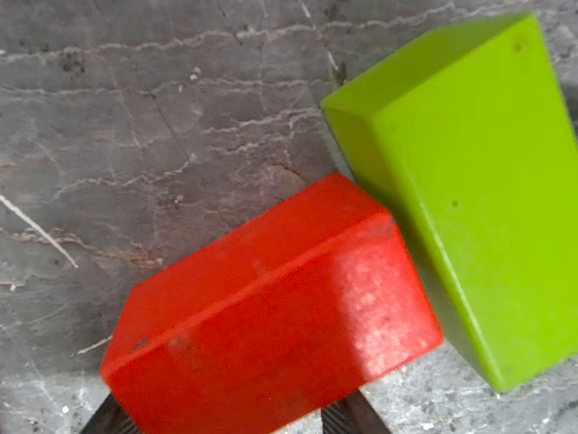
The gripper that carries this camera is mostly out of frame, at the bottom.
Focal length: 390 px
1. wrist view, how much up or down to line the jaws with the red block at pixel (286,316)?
up: 1.5 inches
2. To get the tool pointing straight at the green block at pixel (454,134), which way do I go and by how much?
right: 1.4 inches, up: 2.6 inches
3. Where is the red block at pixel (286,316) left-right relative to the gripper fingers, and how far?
right: 0.4 inches
